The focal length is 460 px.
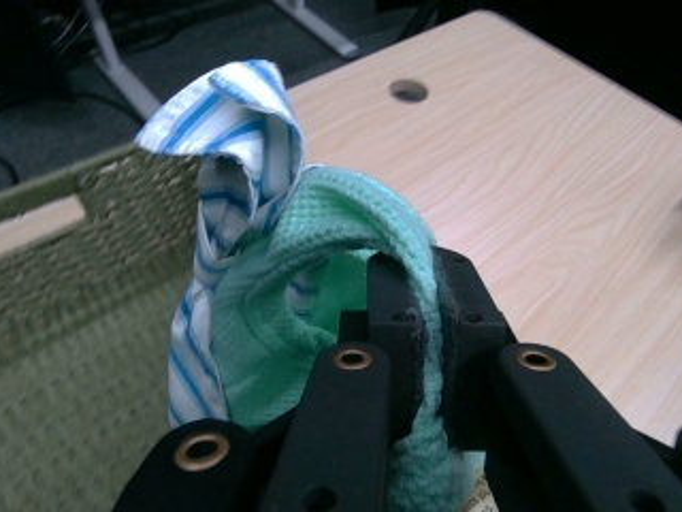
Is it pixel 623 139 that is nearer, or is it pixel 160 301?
pixel 160 301

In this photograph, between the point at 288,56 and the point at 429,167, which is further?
the point at 288,56

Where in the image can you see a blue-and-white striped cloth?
[233,150]

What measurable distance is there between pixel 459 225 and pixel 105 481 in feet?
1.148

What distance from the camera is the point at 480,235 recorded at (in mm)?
442

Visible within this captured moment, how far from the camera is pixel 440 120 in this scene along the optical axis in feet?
1.765

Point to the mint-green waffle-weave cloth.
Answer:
(350, 265)

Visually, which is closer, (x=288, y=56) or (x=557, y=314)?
(x=557, y=314)

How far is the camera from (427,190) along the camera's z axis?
0.473 meters

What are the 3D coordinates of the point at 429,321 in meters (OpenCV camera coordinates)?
(0.017, 0.013, 0.089)

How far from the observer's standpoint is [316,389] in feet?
0.213

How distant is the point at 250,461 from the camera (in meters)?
0.056

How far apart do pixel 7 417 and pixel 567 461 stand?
0.384 m

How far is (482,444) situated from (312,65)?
6.047 ft

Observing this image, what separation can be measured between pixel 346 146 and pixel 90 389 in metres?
0.327

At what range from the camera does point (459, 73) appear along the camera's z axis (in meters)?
0.595

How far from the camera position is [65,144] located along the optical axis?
1.445 m

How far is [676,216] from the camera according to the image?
469 millimetres

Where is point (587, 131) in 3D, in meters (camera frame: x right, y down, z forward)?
(0.301, -0.153, 0.543)
